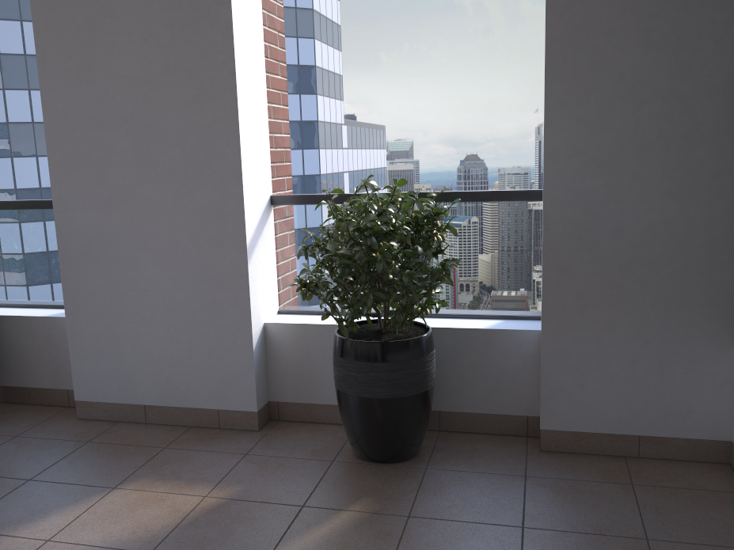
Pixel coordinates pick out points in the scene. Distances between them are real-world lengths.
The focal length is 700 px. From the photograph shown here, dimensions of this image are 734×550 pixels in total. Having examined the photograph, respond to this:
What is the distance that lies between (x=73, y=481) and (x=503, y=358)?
190 cm

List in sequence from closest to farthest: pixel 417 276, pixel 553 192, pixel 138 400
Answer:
1. pixel 417 276
2. pixel 553 192
3. pixel 138 400

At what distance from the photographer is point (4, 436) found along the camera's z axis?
337cm

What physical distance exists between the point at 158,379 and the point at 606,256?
215cm

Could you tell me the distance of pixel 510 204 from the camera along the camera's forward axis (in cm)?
322

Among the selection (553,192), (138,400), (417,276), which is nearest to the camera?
(417,276)

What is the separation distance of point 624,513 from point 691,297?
888mm

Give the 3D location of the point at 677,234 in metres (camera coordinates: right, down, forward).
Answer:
(1.21, -0.16, 2.75)

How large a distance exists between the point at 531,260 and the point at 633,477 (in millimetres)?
1028

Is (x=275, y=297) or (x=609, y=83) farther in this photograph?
(x=275, y=297)

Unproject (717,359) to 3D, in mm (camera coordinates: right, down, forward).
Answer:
(1389, 336, 2791)

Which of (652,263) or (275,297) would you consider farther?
(275,297)

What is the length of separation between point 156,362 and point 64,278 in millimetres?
621

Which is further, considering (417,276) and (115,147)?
(115,147)

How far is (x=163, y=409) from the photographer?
344cm

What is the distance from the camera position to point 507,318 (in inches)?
130

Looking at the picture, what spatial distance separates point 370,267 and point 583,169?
93cm

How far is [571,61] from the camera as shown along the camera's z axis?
8.97 ft

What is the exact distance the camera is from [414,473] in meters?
2.85

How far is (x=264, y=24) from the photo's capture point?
3370 mm

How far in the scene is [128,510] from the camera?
8.58 ft

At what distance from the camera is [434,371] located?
2.96 meters

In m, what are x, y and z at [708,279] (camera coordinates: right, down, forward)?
(1.33, 0.02, 2.75)
